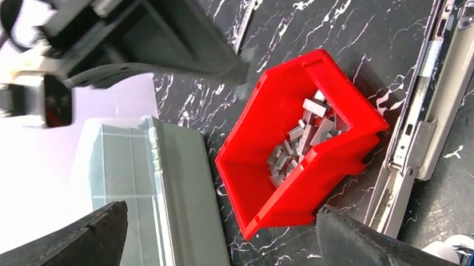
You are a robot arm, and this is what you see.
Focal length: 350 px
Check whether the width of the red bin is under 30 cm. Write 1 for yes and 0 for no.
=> 1
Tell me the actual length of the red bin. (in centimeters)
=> approximately 18.2 cm
